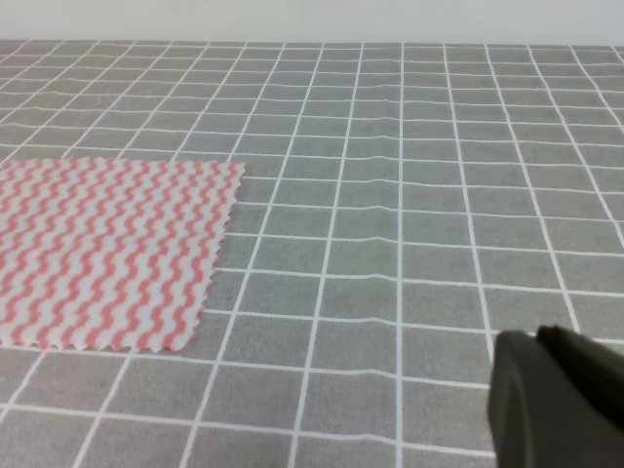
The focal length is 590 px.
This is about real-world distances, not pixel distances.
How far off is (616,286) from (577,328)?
1.82 inches

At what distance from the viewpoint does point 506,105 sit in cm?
55.3

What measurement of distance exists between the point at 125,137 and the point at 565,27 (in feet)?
1.60

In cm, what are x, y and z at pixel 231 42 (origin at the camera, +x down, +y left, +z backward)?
(-25.5, 8.6, -73.1)

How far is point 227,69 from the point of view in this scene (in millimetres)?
660

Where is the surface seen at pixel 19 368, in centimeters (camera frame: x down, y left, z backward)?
(6.1, 14.7, -31.2)

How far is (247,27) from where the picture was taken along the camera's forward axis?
718mm

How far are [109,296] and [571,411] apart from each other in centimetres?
31.4

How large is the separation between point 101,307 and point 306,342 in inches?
4.86

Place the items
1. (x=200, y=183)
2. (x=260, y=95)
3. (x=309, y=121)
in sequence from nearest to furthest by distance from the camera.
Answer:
(x=200, y=183)
(x=309, y=121)
(x=260, y=95)

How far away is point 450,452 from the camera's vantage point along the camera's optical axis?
0.860ft

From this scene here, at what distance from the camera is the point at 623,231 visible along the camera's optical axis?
0.39m

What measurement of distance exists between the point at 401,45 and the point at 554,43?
17.0 centimetres

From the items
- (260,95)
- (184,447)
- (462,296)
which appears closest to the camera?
(184,447)

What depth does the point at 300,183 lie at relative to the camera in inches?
17.89

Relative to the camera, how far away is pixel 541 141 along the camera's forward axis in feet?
1.62

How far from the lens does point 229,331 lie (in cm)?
32.7

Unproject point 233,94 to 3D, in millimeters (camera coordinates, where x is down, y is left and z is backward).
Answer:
(-159, 69, -604)

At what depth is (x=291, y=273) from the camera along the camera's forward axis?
36.6cm

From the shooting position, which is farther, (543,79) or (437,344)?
(543,79)

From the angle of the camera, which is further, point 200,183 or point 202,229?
point 200,183

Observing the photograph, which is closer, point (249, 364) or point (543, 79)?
point (249, 364)

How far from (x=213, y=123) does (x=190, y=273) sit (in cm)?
22.3
